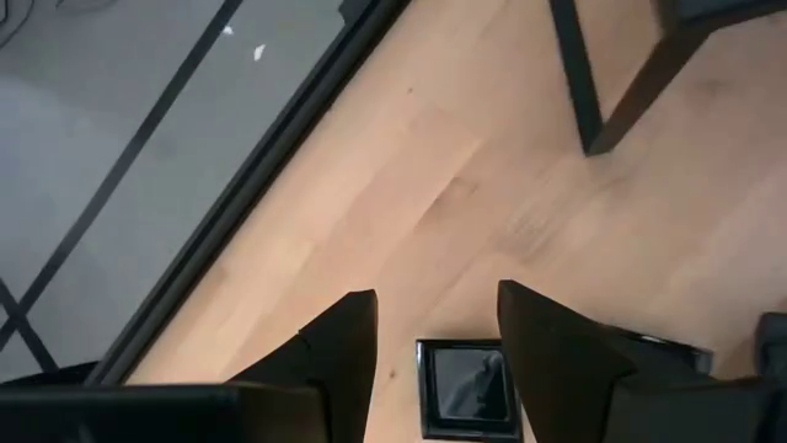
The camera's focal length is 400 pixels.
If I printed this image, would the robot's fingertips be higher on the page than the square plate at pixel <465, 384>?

Yes.

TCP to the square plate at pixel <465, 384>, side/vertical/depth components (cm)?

3.1 cm right, then 11.8 cm down, then 9.7 cm forward.

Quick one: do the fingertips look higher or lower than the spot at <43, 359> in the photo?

Higher.

